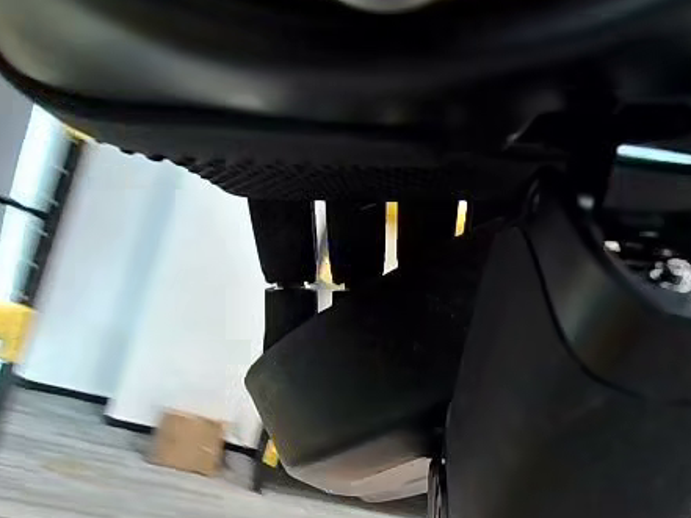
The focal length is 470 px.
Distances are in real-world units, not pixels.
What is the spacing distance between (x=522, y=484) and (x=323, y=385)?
52 mm

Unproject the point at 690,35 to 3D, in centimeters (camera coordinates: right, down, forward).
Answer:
(3.4, -2.2, 4.5)

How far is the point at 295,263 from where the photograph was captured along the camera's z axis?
0.458ft

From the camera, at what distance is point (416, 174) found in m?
0.07

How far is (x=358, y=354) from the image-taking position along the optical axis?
107mm

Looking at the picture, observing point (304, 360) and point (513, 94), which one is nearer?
point (513, 94)

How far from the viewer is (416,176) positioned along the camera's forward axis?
0.245 ft

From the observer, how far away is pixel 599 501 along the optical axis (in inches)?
2.42

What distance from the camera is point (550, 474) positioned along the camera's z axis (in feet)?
0.20

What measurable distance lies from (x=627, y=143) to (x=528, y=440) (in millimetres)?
40

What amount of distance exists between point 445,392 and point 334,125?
54mm

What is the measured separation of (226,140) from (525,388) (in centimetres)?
5.2

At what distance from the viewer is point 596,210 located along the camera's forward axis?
0.185 feet

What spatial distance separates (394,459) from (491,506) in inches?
1.09

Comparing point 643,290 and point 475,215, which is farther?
point 475,215

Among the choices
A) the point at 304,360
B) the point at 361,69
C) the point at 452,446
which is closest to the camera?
the point at 361,69

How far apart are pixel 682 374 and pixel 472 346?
2.9cm

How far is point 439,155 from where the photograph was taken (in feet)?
0.20

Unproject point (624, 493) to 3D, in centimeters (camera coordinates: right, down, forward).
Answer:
(3.9, 3.3, 6.0)

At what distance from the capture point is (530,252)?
6.0 centimetres

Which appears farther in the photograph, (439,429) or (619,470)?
(439,429)

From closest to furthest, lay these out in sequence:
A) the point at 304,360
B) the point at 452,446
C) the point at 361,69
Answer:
the point at 361,69
the point at 452,446
the point at 304,360

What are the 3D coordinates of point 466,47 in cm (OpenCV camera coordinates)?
(1.2, -2.2, 4.9)
